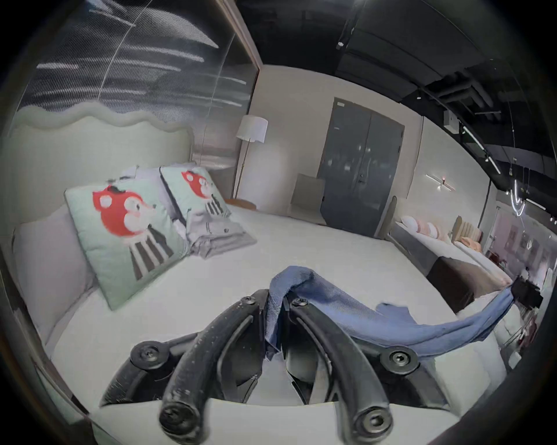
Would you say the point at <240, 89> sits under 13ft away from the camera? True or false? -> True
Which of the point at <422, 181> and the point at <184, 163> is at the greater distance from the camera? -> The point at <422, 181>
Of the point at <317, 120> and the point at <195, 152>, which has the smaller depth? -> The point at <195, 152>
